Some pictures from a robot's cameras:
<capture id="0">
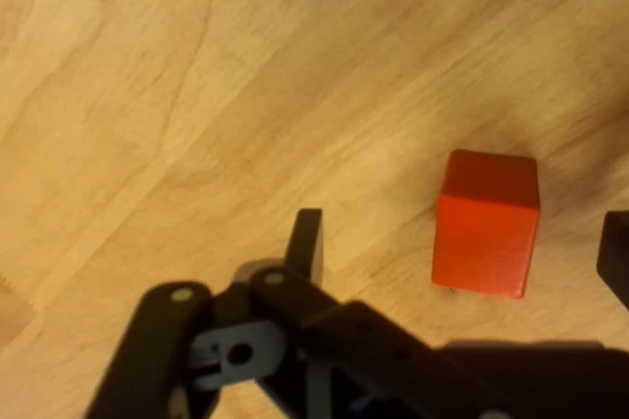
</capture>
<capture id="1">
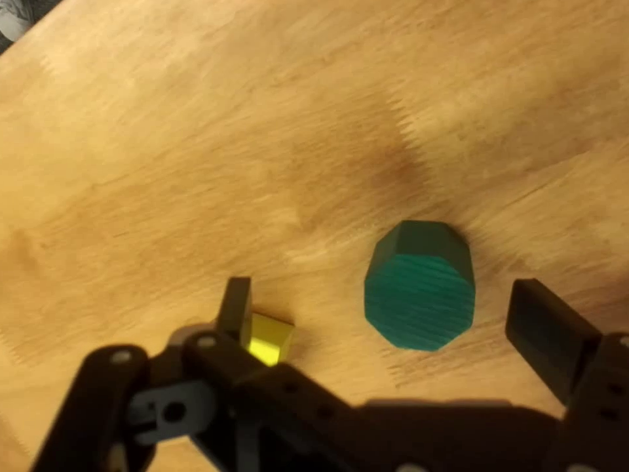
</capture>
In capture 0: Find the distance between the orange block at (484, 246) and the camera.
15.1 centimetres
